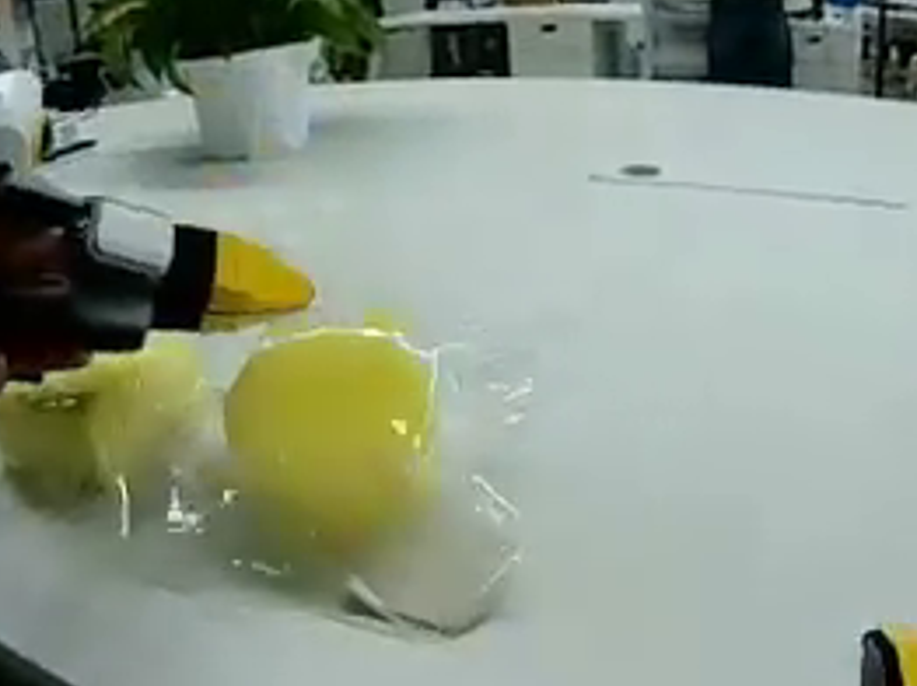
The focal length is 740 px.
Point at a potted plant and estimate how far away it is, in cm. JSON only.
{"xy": [229, 1], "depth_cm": 73.0}
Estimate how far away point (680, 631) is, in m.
0.21
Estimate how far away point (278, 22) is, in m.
0.76
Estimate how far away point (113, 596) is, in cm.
24.1
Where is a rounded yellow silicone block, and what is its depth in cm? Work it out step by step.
Location: (330, 407)
Edge pixels: (229, 441), (432, 441)
Span in the image = 432 − 229 = 203 px
Real span ≈ 7.6 cm
Distance = focal length × real span ÷ span in the image = 740 × 7.6 ÷ 203 = 27.7 cm
